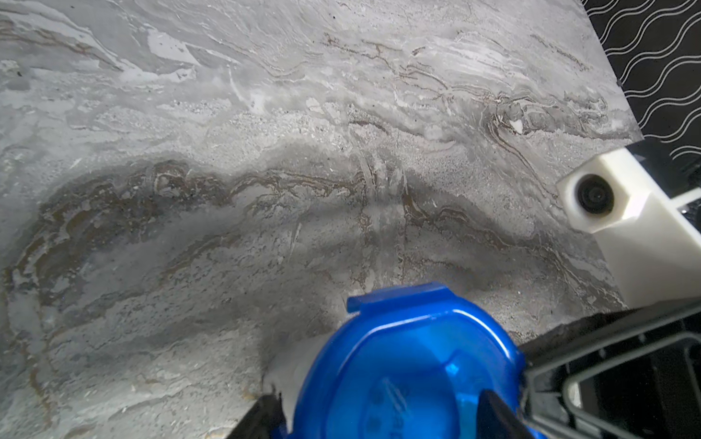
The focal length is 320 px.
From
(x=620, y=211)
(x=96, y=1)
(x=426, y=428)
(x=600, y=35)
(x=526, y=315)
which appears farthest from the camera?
(x=600, y=35)

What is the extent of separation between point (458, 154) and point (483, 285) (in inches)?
4.59

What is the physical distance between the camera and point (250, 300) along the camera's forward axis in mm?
207

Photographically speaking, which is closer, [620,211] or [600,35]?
[620,211]

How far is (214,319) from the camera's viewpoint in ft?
0.648

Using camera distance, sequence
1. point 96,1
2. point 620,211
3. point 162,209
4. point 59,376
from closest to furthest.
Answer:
point 620,211 < point 59,376 < point 162,209 < point 96,1

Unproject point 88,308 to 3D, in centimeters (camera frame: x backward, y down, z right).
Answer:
(-18.1, 4.4, -13.7)

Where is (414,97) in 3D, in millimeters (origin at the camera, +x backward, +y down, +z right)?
(-301, -107, 62)

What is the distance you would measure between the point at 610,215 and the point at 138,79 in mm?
282

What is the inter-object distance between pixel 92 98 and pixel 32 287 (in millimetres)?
106

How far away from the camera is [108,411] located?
6.75 inches

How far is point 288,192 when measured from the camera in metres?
0.234

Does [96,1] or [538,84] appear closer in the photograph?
[96,1]

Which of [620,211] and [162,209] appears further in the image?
[162,209]

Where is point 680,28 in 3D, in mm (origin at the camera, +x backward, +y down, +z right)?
(-454, -272, 504)

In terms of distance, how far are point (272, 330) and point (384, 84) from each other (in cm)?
21.5

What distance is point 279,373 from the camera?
0.648 ft

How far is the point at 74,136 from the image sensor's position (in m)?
0.202

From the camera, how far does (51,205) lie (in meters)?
0.189

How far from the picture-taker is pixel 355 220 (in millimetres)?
246

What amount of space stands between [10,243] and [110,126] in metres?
0.076

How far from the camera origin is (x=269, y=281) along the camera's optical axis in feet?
0.699
